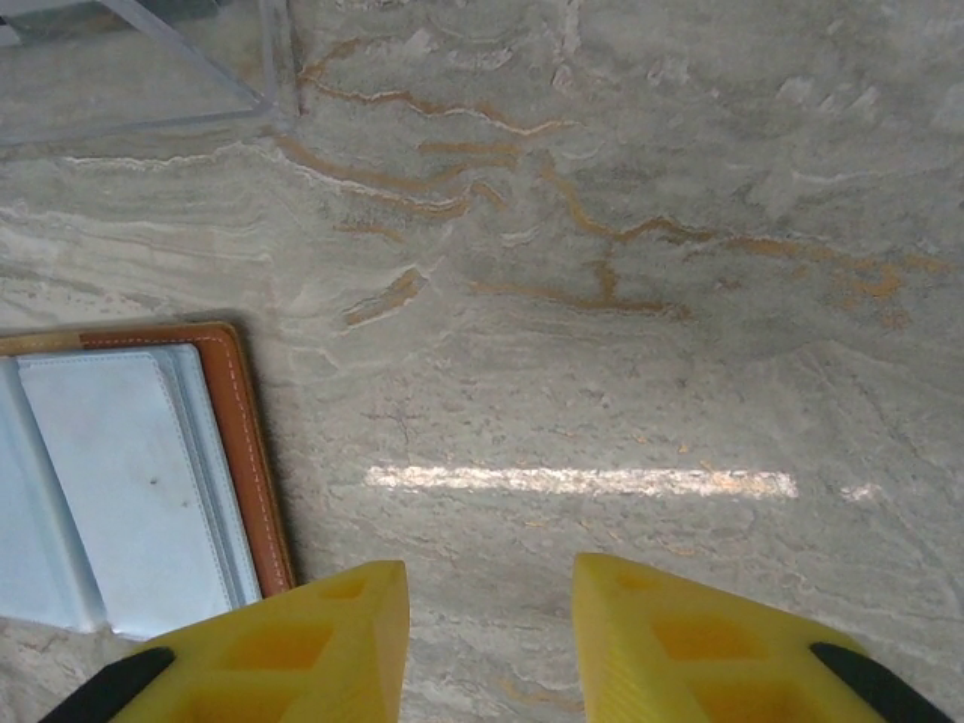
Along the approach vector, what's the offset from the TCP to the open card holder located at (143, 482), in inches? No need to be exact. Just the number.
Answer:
3
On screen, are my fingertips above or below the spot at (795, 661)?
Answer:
above
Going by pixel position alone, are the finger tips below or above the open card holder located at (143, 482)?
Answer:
below
